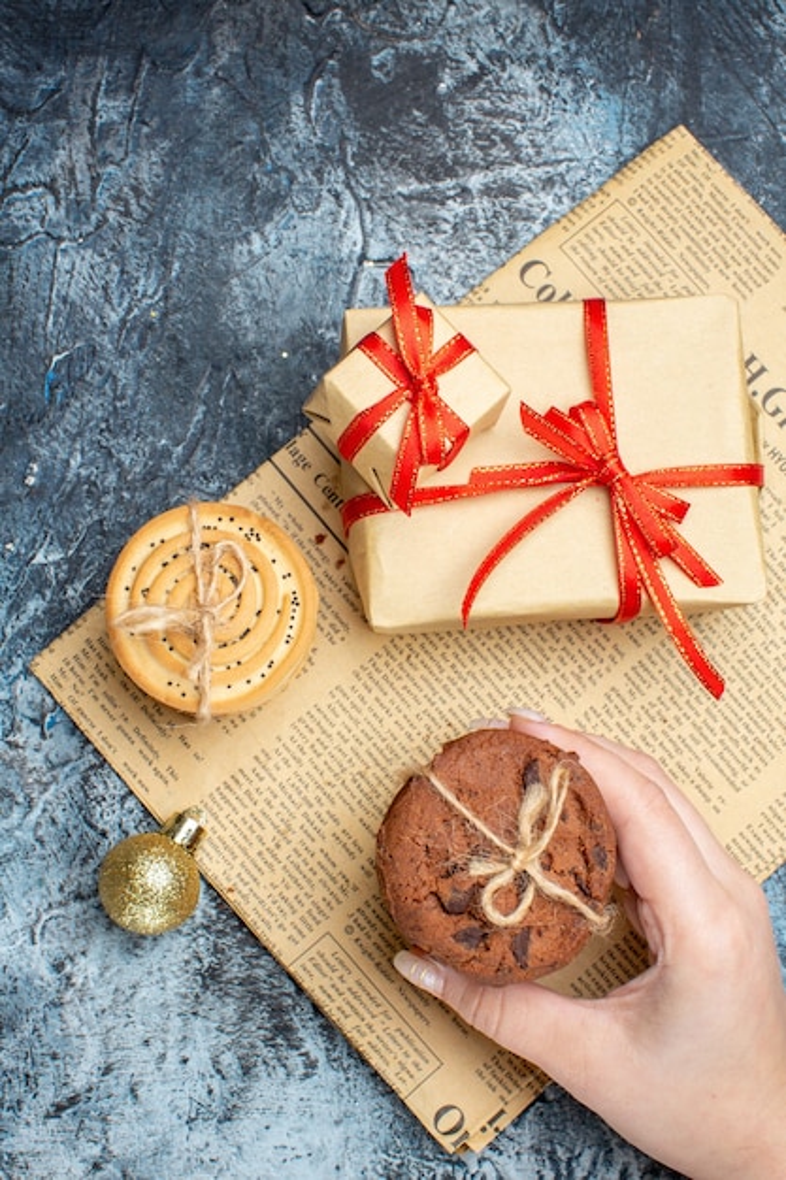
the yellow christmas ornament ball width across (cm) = 3
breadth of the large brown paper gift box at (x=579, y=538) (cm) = 13
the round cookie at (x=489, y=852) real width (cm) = 7
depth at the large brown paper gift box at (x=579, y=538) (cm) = 53
